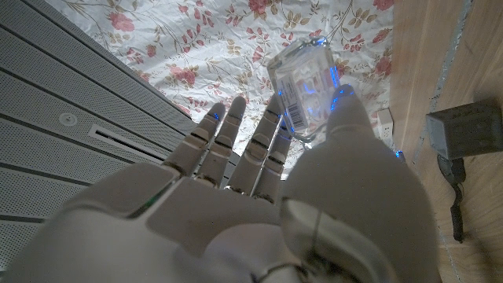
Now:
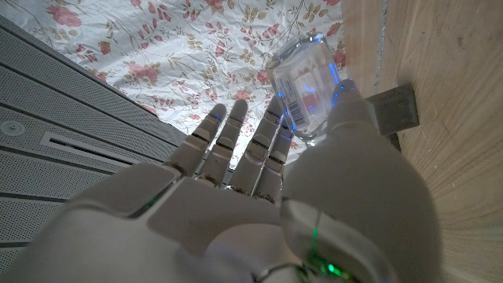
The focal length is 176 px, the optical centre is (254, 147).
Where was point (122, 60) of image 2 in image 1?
[165, 62]
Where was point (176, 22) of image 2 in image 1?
[218, 27]
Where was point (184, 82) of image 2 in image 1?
[219, 85]
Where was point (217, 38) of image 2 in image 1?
[256, 44]
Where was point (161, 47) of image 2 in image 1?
[202, 51]
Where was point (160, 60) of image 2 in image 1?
[199, 64]
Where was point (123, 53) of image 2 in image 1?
[167, 56]
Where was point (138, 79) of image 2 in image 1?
[177, 81]
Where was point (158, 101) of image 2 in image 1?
[193, 102]
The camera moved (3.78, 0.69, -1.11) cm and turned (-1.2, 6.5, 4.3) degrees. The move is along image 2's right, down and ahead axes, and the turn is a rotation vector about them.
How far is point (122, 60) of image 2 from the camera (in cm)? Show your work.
Match in image 1: (165, 62)
Lens distortion: small, but non-square pixels can throw off triangulation
Depth by eye ≈ 60.1 cm
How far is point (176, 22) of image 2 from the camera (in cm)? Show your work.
Match in image 1: (218, 27)
Lens distortion: small, but non-square pixels can throw off triangulation
Depth by eye ≈ 51.5 cm
